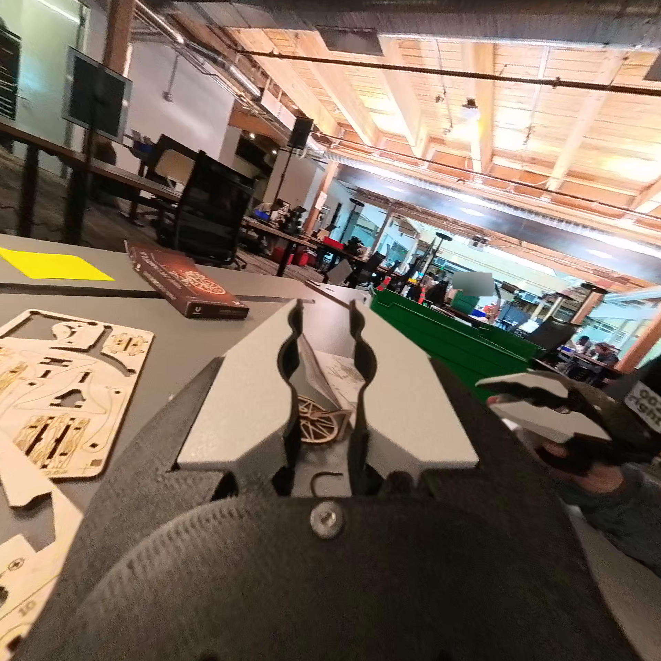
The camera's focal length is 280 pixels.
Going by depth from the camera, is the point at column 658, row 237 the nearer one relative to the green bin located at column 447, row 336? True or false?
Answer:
False.
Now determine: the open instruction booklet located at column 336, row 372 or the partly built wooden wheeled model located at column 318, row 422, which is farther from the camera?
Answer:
The open instruction booklet, I'd say.
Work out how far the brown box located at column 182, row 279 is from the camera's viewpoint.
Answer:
About 396 mm from the camera.
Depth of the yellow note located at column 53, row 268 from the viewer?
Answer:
315 mm or so.
